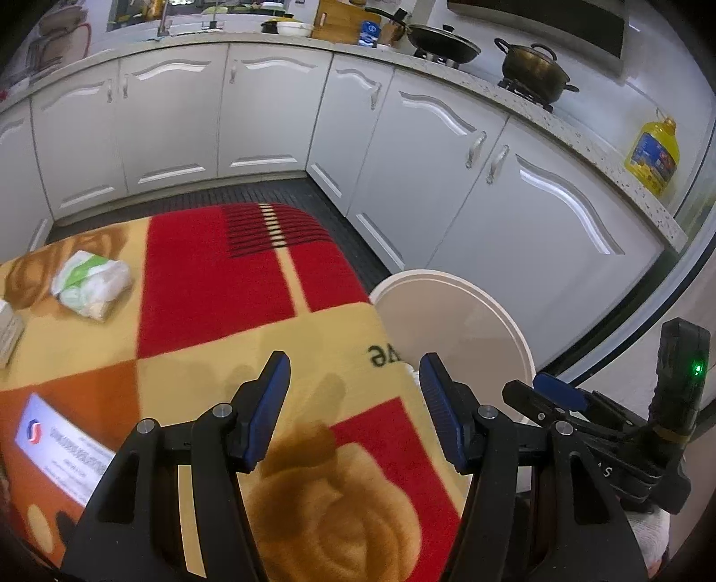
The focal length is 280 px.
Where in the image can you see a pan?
[442, 43]

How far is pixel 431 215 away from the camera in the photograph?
76.2 centimetres

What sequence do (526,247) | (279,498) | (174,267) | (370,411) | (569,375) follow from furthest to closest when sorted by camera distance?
1. (526,247)
2. (569,375)
3. (174,267)
4. (370,411)
5. (279,498)

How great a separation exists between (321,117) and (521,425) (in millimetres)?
1368

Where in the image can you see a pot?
(534, 69)

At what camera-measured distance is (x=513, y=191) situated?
523 millimetres

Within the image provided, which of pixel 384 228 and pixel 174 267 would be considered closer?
pixel 174 267

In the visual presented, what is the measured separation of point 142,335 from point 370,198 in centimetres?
93.1

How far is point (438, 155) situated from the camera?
2.198 feet

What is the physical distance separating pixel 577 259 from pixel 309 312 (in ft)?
1.819

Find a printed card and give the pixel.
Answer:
(62,452)

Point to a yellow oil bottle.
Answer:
(653, 156)

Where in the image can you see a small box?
(9, 331)

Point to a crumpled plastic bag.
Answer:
(91, 284)

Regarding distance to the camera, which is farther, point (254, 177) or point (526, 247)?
point (254, 177)

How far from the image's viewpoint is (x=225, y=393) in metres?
0.151

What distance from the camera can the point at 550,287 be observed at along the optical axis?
503mm

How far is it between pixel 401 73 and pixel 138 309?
92.0 cm

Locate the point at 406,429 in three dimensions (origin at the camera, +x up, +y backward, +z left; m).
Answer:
(-0.094, -0.170, -0.036)

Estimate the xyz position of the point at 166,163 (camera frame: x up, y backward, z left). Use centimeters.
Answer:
(57.3, -91.6, 83.1)

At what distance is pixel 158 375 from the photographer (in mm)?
142

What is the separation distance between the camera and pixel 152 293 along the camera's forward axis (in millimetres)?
178

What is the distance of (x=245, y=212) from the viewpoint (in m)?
0.272
